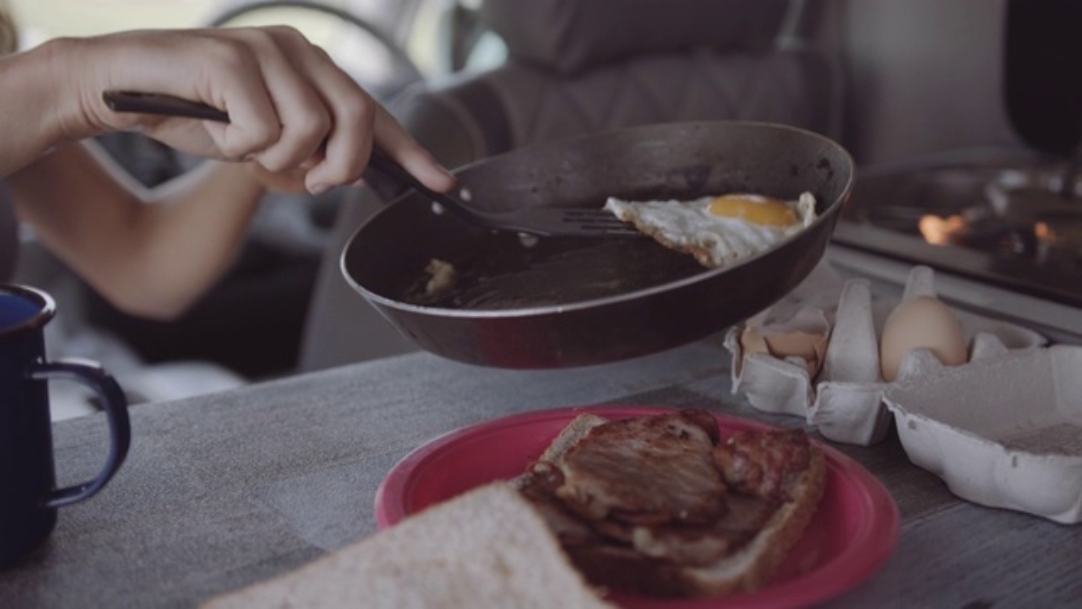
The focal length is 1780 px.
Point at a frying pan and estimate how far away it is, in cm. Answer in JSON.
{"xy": [595, 274], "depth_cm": 92.7}
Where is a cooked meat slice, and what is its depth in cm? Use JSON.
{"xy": [646, 471], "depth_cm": 76.7}
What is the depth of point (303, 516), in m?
0.826
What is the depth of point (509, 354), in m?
0.795
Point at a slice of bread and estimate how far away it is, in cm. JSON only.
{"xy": [697, 577], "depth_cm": 71.1}
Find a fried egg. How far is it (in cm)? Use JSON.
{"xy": [719, 224], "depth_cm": 92.8}
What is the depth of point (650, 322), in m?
0.781
